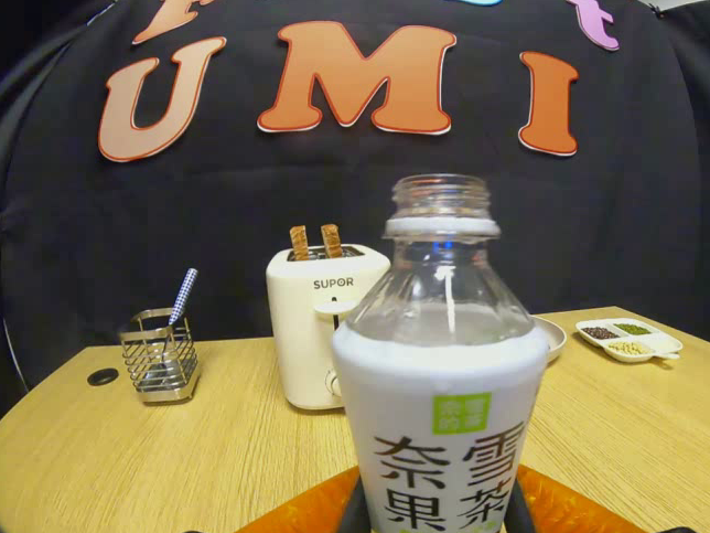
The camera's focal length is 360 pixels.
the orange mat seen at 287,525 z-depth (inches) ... 3.4
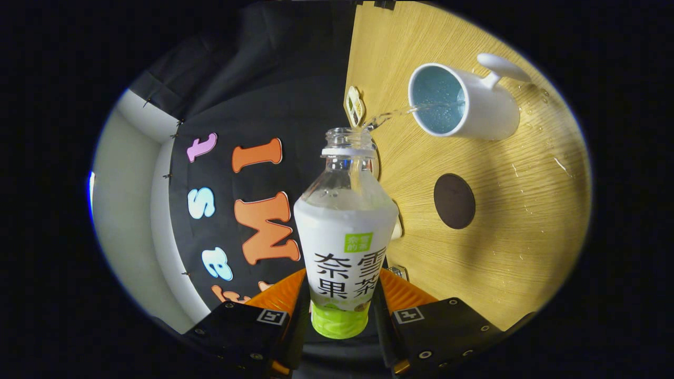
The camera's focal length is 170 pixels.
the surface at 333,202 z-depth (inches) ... 3.3
